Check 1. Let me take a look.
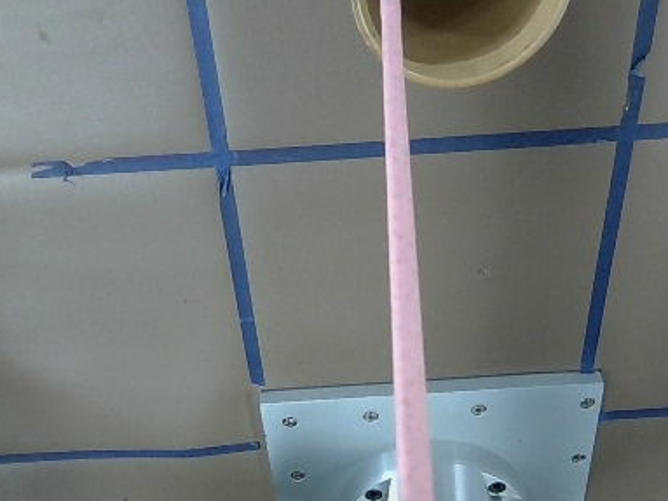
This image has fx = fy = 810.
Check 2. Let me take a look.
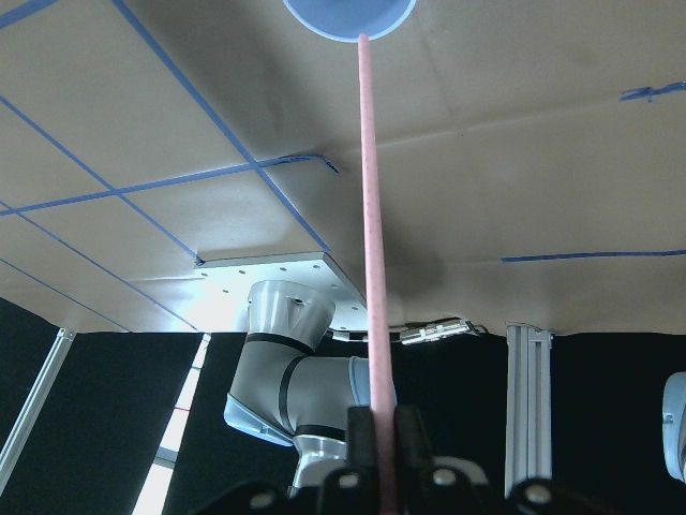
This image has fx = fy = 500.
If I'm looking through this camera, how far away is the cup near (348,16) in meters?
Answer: 0.290
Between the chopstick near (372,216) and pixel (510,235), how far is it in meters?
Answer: 0.459
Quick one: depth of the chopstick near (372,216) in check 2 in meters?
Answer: 0.185
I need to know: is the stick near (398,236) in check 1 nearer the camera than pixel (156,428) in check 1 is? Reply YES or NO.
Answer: YES
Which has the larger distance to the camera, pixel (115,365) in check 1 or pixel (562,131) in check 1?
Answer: pixel (115,365) in check 1
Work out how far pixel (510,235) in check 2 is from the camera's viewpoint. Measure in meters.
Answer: 0.604
